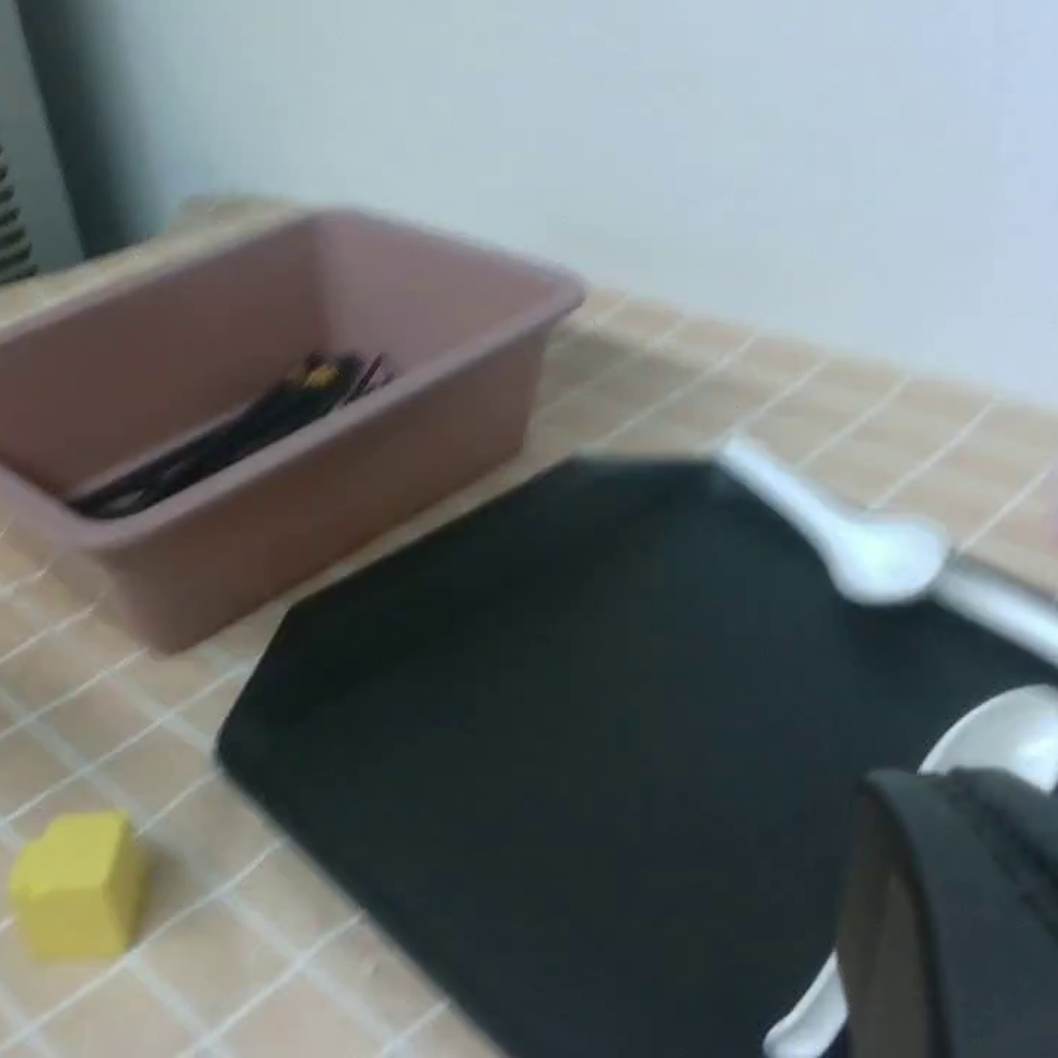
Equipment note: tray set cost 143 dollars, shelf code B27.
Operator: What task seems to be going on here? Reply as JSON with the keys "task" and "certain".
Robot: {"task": "handling or sorting white spoons at a dark tray", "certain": false}
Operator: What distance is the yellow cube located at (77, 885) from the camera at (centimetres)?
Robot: approx. 47.0 cm
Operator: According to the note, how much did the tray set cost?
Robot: The tray set cost 143 dollars.
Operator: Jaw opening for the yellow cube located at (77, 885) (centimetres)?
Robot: approx. 5.1 cm
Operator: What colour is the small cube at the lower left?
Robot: The small cube is yellow.
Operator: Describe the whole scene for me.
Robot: A dark tray with cut corners sits on a tan surface with a grid of white lines, with white spoons on its right side. Behind it to the left is a dusty pink bin holding some dark items, and a small yellow cube lies at the lower left. Part of a dark gripper shows at the lower right, and there is a pale wall behind.
